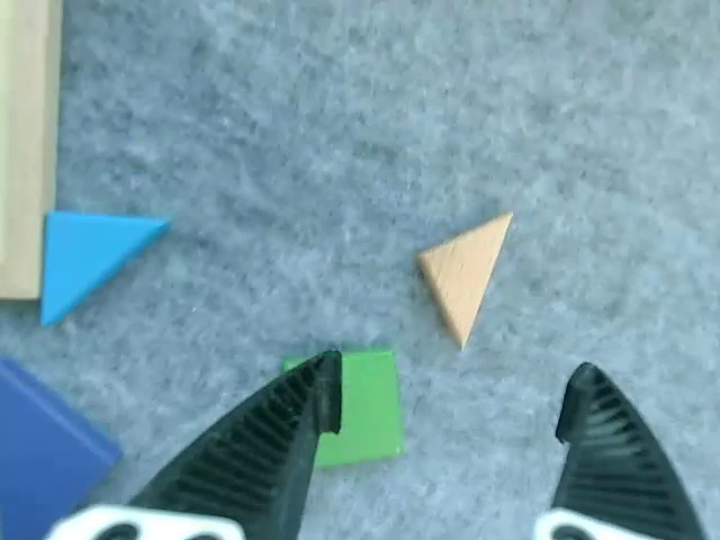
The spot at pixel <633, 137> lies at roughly 7in from the camera.
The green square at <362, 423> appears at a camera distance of 6in.
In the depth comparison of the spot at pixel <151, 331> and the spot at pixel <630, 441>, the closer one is the spot at pixel <630, 441>.
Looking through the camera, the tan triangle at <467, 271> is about 6in away.
